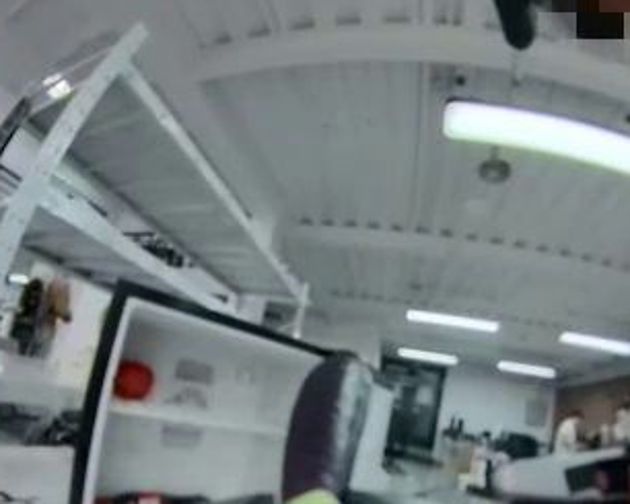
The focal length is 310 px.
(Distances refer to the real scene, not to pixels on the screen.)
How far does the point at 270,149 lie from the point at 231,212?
1267mm

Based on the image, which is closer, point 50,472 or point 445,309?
point 50,472

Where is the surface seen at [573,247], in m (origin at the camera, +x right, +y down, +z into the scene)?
(2.385, -0.174, 2.488)

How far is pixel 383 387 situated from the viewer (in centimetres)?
77.1

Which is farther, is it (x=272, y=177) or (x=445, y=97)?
(x=272, y=177)

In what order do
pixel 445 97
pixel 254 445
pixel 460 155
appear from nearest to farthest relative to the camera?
1. pixel 254 445
2. pixel 445 97
3. pixel 460 155

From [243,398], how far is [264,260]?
3.763 ft

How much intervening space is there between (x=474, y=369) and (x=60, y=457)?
20.397 ft

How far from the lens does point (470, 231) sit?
9.103 ft

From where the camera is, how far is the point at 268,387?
2.184 feet

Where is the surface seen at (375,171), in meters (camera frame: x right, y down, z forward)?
(0.461, -0.626, 2.441)

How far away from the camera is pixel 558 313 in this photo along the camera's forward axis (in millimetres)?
3545

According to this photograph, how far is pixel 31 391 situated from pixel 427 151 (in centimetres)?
236.4

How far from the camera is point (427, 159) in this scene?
220.2cm

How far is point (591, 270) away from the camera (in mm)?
2550

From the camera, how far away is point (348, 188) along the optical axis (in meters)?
2.694

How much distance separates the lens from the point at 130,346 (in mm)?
523

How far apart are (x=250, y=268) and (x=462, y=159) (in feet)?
5.275

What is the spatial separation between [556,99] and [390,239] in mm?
1854

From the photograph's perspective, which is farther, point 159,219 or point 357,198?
point 357,198

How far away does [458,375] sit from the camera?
5.227m

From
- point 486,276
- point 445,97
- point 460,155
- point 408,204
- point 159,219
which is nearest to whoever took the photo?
point 159,219

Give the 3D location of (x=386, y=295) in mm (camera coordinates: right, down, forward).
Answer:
(1050, 612, 4512)
